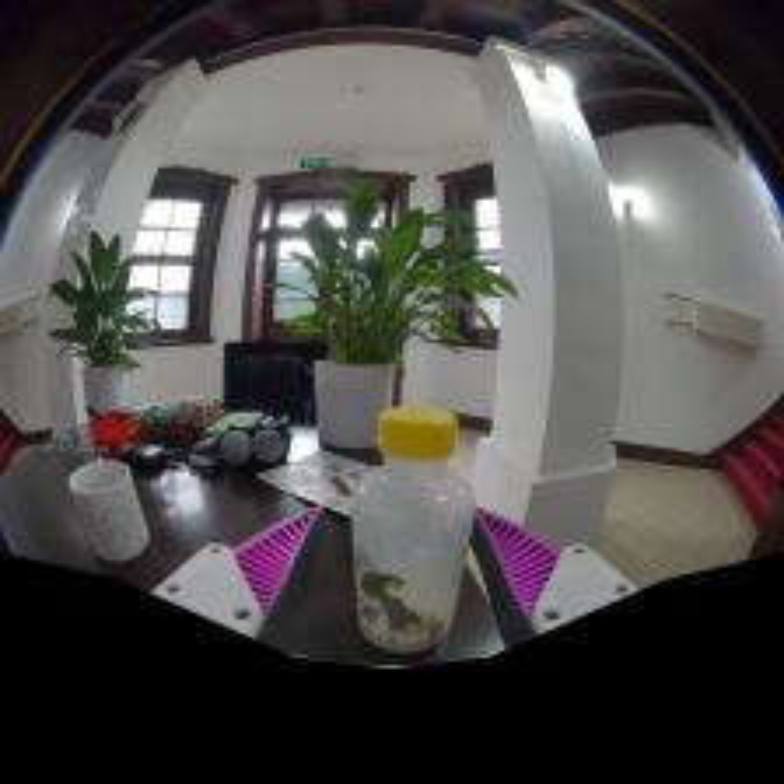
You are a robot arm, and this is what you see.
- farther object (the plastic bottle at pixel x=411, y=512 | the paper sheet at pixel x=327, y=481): the paper sheet
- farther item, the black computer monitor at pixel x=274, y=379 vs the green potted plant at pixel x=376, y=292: the black computer monitor
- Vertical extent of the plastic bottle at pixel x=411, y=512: 16.9 centimeters
